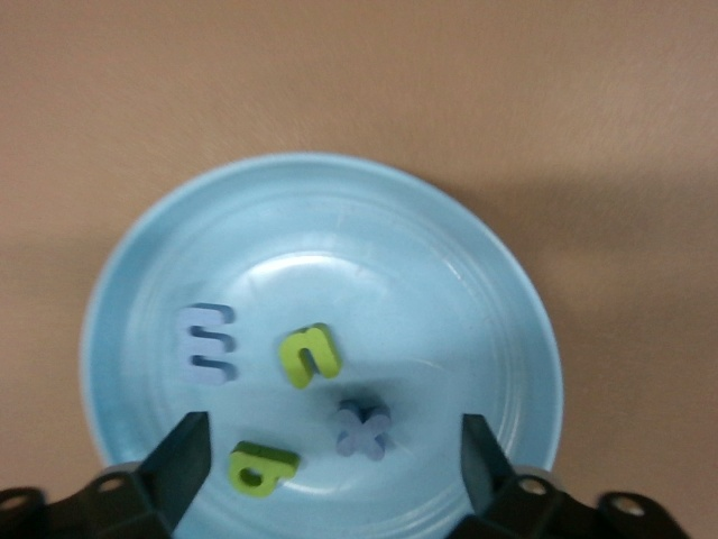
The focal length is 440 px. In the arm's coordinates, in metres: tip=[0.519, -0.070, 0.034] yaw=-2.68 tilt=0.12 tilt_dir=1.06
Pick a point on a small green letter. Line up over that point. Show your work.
Small green letter: at (311, 356)
Going straight down, the gripper lands at: (345, 404)
Gap right in the picture ~ -0.016 m
Gap up in the picture ~ 0.020 m
Picture right, in the arm's axes = (cos(yaw), sin(yaw)) = (cos(-2.68), sin(-2.68)) = (-0.895, -0.445)
Picture up, in the arm's axes = (-sin(yaw), cos(yaw)) = (0.445, -0.895)
Move = gap right * picture right + gap up * picture up = -0.016 * (-0.895, -0.445) + 0.020 * (0.445, -0.895) = (0.023, -0.011) m
Target = tip + move = (0.519, -0.070) + (0.023, -0.011) = (0.542, -0.081) m
Length of the move = sqrt(0.023**2 + (-0.011)**2) = 0.025 m
Lined up already (within 0.02 m)? 0.025 >= 0.02, so no
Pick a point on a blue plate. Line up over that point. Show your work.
Blue plate: at (470, 292)
Going straight down, the gripper lands at: (345, 404)
Gap right in the picture ~ 0.053 m
Gap up in the picture ~ 0.051 m
Picture right, in the arm's axes = (cos(yaw), sin(yaw)) = (cos(-2.68), sin(-2.68)) = (-0.895, -0.445)
Picture up, in the arm's axes = (-sin(yaw), cos(yaw)) = (0.445, -0.895)
Move = gap right * picture right + gap up * picture up = 0.053 * (-0.895, -0.445) + 0.051 * (0.445, -0.895) = (-0.025, -0.069) m
Target = tip + move = (0.519, -0.070) + (-0.025, -0.069) = (0.494, -0.139) m
Length of the move = sqrt((-0.025)**2 + (-0.069)**2) = 0.073 m
Lined up already (within 0.02 m)? 0.073 >= 0.02, so no
